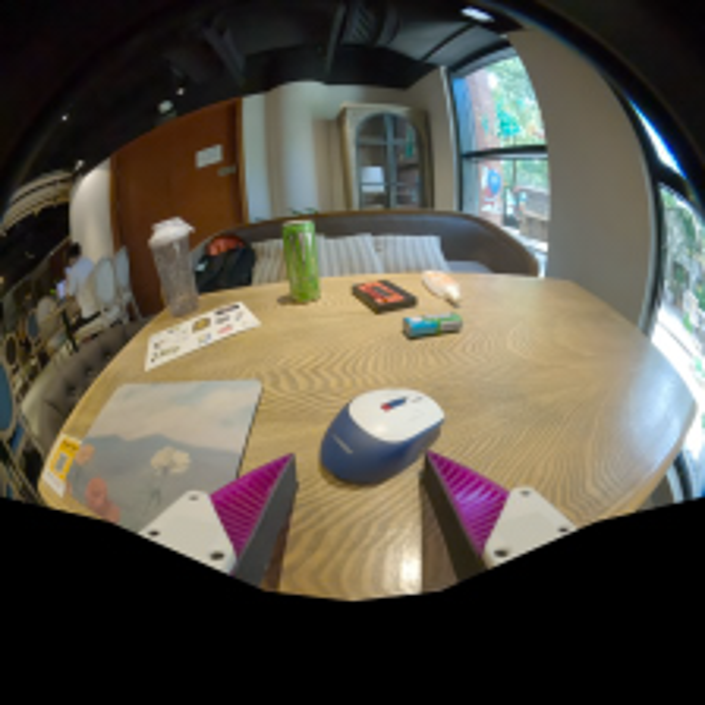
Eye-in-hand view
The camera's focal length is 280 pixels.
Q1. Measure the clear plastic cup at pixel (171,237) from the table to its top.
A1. Roughly 7.9 inches.

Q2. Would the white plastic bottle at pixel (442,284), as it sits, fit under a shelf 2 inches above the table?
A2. Yep.

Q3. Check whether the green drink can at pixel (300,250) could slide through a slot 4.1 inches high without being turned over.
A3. Nope.

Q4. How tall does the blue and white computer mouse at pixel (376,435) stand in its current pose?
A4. Roughly 1.5 inches.

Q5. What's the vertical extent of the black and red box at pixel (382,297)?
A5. Roughly 0.7 inches.

